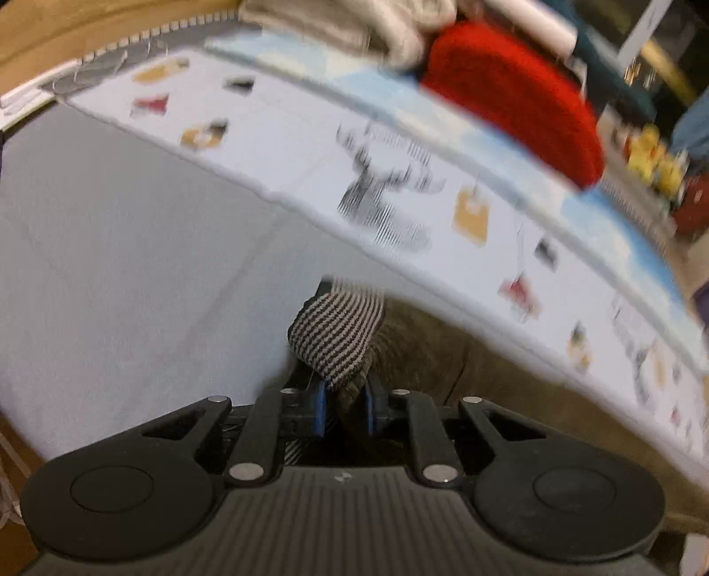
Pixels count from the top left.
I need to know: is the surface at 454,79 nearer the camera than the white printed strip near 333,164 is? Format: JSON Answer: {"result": false}
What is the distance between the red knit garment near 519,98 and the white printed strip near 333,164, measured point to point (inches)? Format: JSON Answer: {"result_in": 22.4}
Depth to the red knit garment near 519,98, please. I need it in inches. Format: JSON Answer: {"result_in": 24.2}
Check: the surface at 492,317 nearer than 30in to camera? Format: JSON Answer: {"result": true}
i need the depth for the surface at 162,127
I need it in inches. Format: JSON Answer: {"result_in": 14.2}
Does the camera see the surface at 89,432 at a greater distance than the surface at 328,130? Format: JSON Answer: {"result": false}
